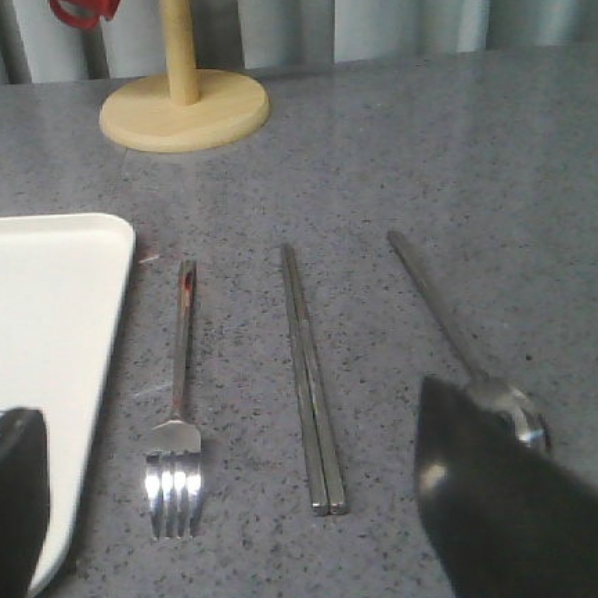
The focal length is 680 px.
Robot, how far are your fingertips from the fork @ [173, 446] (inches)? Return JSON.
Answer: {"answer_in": 7.5}
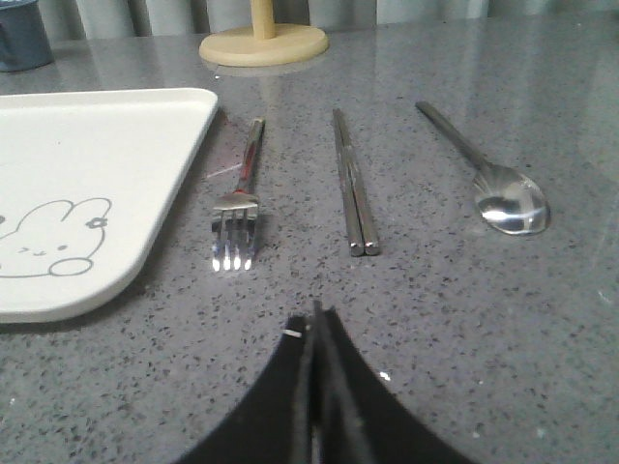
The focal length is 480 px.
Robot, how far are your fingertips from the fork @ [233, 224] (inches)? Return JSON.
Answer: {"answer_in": 5.2}
